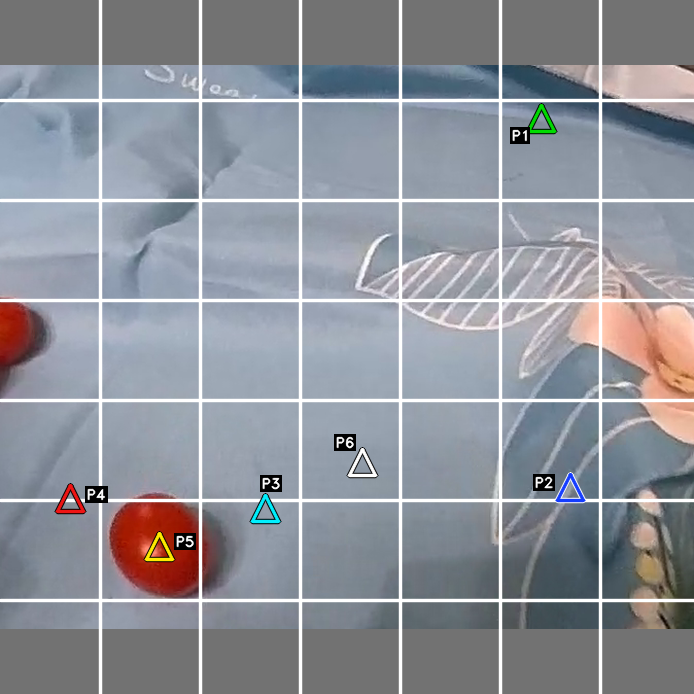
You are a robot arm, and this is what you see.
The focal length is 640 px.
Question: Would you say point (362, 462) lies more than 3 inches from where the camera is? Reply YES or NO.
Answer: YES

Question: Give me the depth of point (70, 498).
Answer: roughly 7.1 inches

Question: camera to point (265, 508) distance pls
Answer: roughly 7.1 inches

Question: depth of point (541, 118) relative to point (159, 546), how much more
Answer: roughly 11.3 inches

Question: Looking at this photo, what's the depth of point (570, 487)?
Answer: roughly 6.8 inches

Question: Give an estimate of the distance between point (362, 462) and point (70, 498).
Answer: roughly 3.6 inches

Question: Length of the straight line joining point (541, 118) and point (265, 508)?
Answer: roughly 14.9 inches

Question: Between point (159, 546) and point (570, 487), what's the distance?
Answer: roughly 4.6 inches

